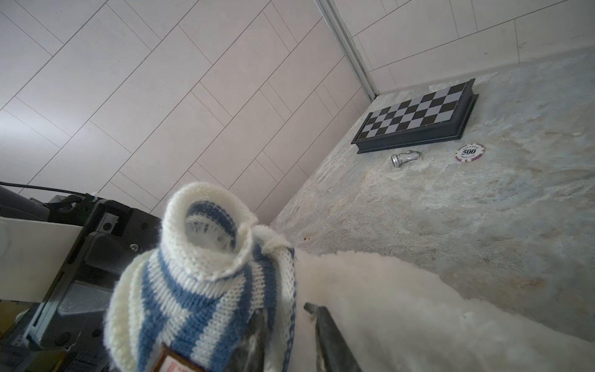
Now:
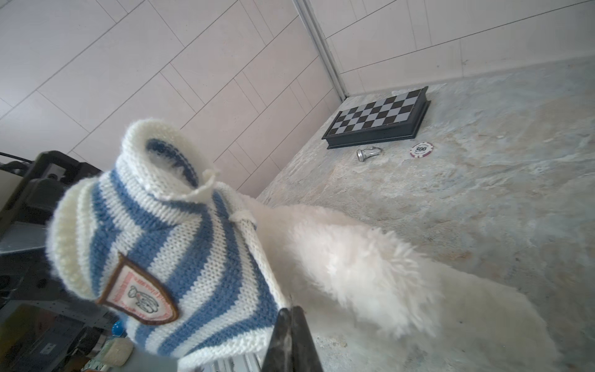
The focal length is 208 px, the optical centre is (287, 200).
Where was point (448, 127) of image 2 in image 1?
[503, 125]
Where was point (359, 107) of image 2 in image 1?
[392, 107]
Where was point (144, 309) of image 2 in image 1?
moved
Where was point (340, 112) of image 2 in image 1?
[370, 114]
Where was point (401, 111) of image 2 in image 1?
[442, 109]
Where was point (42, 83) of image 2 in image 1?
[94, 113]
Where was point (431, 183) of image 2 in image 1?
[484, 193]
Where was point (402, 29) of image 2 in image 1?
[440, 17]
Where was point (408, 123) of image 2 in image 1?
[452, 122]
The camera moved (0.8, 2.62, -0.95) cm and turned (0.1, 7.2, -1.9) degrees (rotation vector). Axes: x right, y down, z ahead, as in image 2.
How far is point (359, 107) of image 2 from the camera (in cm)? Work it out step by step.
In image 1: (392, 107)
Lens distortion: small, but non-square pixels can throw off triangulation
Depth by eye ≈ 60.9 cm
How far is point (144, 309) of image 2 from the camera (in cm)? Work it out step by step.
In image 1: it moved, so can't triangulate
Depth by eye ≈ 10.2 cm
